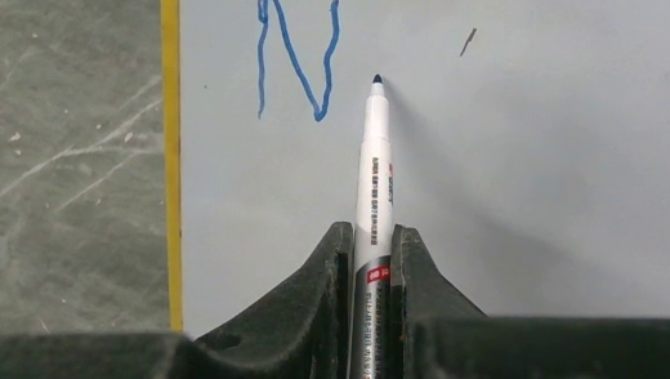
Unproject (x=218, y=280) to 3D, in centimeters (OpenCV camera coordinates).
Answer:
(-5.7, 4.5, 28.8)

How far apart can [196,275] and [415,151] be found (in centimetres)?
13.2

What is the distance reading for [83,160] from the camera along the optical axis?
0.375 meters

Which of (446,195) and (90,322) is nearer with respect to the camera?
(446,195)

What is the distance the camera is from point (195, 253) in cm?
27.8

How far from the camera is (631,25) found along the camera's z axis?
176mm

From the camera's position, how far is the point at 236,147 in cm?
23.6

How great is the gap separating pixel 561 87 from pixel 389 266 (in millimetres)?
108

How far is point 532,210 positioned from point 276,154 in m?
0.111

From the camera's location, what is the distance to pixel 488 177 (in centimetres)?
22.5

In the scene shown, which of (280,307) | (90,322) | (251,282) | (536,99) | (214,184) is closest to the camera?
(280,307)

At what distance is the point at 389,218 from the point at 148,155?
0.270 m

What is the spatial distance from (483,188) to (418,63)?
6.3 cm

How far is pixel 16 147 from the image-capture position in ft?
1.229

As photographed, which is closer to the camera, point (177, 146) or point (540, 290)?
point (177, 146)

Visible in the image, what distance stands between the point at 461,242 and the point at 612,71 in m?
0.100

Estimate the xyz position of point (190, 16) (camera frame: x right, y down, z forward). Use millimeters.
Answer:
(-51, -62, 204)

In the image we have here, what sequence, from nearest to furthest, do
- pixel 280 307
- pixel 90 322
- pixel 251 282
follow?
pixel 280 307
pixel 251 282
pixel 90 322

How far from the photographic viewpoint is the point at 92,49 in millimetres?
393

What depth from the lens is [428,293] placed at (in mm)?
98

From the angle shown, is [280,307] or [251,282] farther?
[251,282]

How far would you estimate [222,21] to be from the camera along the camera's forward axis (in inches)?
7.98

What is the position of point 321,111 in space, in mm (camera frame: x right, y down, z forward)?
(-5, -31, 220)
